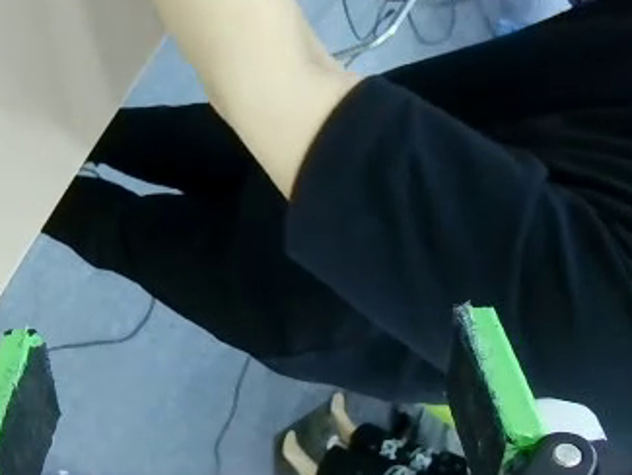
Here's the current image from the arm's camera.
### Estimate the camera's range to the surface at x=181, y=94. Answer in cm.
167.8

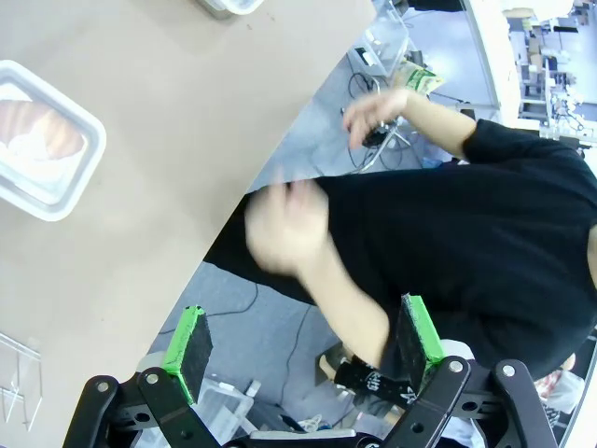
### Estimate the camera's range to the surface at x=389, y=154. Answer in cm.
237.3

